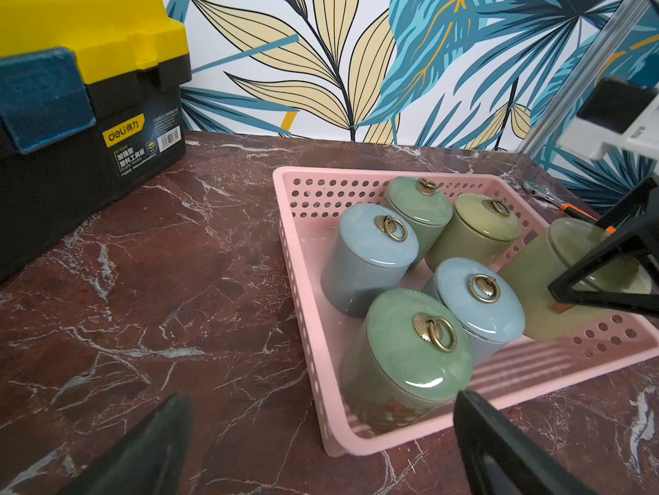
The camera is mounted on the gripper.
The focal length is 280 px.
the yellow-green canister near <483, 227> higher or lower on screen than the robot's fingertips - higher
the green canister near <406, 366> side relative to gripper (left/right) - right
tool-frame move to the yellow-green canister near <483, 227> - right: 17.9 centimetres, then down: 3.4 centimetres, then forward: 22.0 centimetres
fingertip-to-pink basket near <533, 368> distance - 32.4 centimetres
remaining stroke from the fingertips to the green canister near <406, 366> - 6.5 centimetres
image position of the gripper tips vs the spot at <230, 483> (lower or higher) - higher
